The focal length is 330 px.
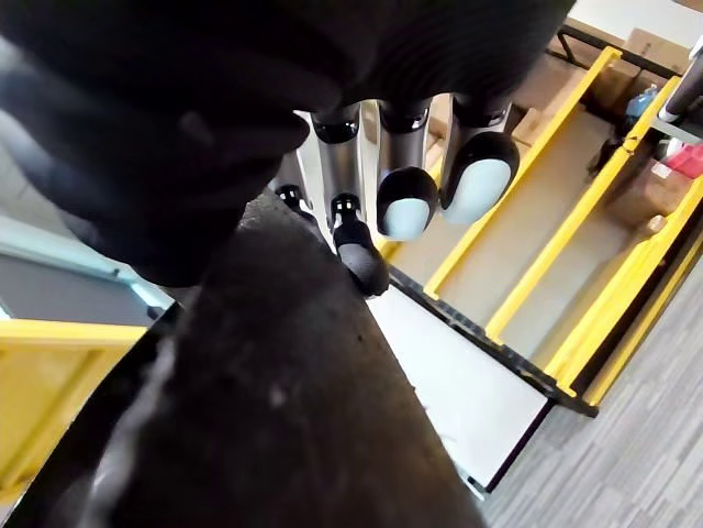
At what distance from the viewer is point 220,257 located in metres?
0.070

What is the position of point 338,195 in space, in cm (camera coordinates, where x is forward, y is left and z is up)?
(14.0, 0.2, 3.4)

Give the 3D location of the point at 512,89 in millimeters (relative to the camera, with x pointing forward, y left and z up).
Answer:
(85, -43, 47)

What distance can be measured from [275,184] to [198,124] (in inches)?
3.82

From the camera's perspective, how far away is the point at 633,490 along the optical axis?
1100 mm

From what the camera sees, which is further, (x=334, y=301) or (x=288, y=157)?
(x=288, y=157)

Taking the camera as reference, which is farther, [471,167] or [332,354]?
[471,167]

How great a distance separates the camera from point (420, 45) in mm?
64

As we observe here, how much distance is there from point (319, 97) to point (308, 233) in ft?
0.156

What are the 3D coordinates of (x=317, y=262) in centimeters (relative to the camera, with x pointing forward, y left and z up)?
(9.0, 0.7, 0.4)

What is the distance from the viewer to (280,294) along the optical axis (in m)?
0.068

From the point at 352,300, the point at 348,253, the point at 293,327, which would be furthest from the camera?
the point at 348,253

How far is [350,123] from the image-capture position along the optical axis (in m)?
0.126

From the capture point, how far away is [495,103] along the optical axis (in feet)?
0.293

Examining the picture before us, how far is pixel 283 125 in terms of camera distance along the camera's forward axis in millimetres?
62

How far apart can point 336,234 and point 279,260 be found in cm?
5.6

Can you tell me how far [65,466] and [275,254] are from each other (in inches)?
2.11

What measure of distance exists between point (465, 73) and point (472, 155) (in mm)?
31

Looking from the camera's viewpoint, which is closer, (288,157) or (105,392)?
(105,392)

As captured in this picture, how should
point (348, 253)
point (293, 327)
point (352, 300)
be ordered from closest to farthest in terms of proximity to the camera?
point (293, 327) → point (352, 300) → point (348, 253)

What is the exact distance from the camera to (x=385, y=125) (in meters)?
0.121

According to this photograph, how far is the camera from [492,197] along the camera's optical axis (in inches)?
4.49
